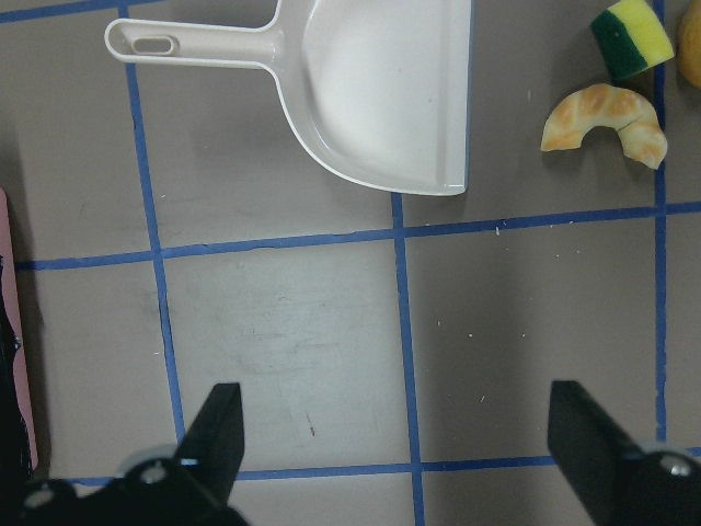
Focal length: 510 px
three-part TCP move to the croissant at pixel <599, 104>: right by 18.4 centimeters, up by 11.2 centimeters, forward by 30.5 centimeters
forward TCP travel left to the dustpan at pixel <370, 73>: 34.1 centimeters
gripper line to the dustpan at pixel <370, 73>, vertical (wrist cam): up by 14.2 centimeters
the dustpan at pixel <370, 73> offset from gripper (L/R): left by 0.9 centimeters
